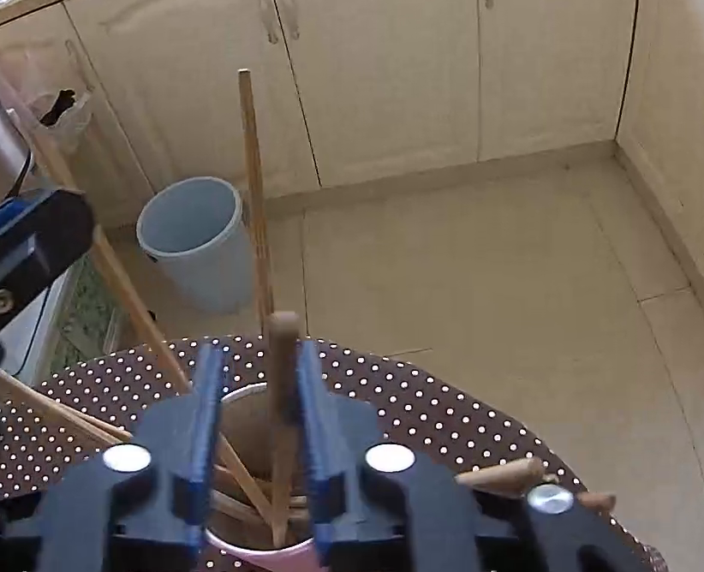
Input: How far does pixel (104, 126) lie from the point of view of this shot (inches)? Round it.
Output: 43
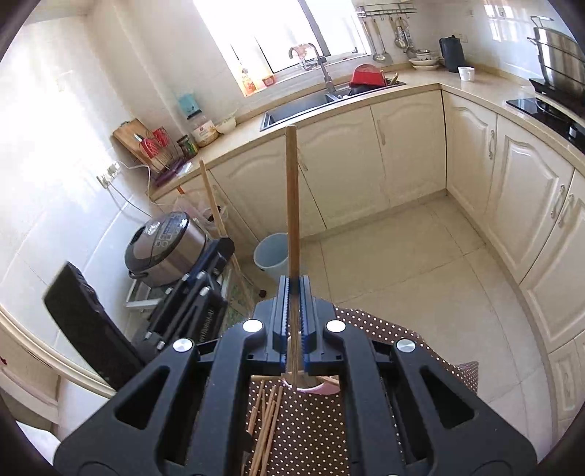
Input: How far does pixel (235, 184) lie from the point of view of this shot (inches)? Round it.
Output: 45
